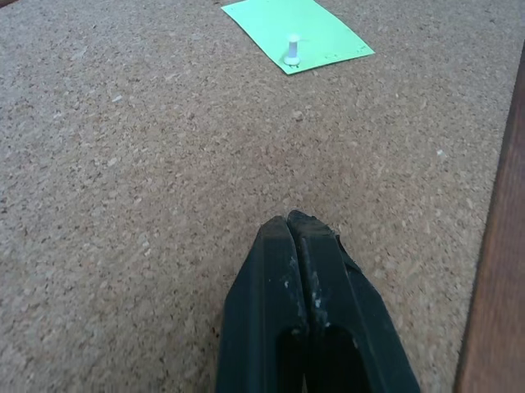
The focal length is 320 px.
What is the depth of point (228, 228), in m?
0.105
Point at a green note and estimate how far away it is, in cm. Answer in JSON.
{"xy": [326, 41], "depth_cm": 16.6}
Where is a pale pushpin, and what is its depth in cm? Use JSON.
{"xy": [292, 59], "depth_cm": 15.3}
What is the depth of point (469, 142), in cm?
13.0
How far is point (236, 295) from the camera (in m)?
0.069
